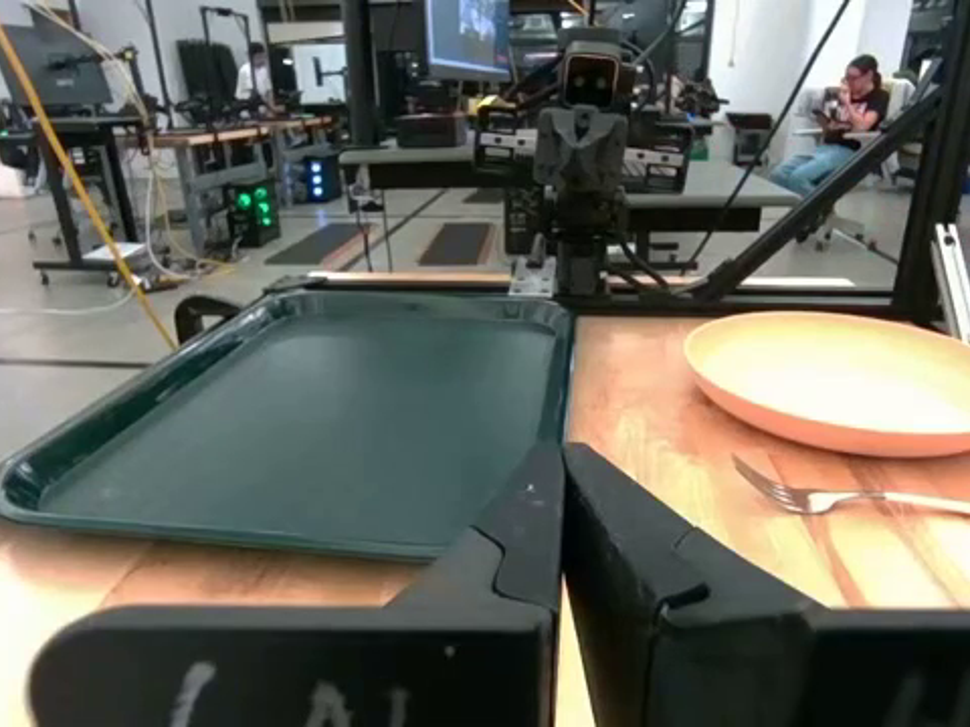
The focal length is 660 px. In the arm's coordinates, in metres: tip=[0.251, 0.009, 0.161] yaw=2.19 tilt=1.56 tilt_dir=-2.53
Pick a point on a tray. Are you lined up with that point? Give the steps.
Tray: pixel (338, 423)
Going straight down, the gripper lands: below the image
Error right in the image ≈ -0.145 m
Error up in the image ≈ 0.388 m
Image right, in the arm's axes = (cos(yaw), sin(yaw)) = (cos(2.19), sin(2.19)) = (-0.580, 0.814)
Image up, in the arm's axes = (-sin(yaw), cos(yaw)) = (-0.814, -0.580)
Move = error right × image right + error up × image up = -0.145 × (-0.580, 0.814) + 0.388 × (-0.814, -0.580) = (-0.232, -0.343) m
Goal = tip + move = (0.251, 0.009) + (-0.232, -0.343) = (0.019, -0.334) m
Length of the move = √((-0.232)² + (-0.343)²) = 0.414 m
Lined up (within 0.02 m)? 0.414 ≥ 0.02, so no
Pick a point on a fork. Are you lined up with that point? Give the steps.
Fork: pixel (801, 501)
Going straight down, the gripper lands: below the image
Error right in the image ≈ 0.178 m
Error up in the image ≈ 0.264 m
Image right, in the arm's axes = (cos(yaw), sin(yaw)) = (cos(2.19), sin(2.19)) = (-0.580, 0.814)
Image up, in the arm's axes = (-sin(yaw), cos(yaw)) = (-0.814, -0.580)
Move = error right × image right + error up × image up = 0.178 × (-0.580, 0.814) + 0.264 × (-0.814, -0.580) = (-0.318, -0.008) m
Goal = tip + move = (0.251, 0.009) + (-0.318, -0.008) = (-0.067, 0.001) m
Length of the move = √((-0.318)² + (-0.008)²) = 0.318 m
Lined up (within 0.02 m)? 0.318 ≥ 0.02, so no
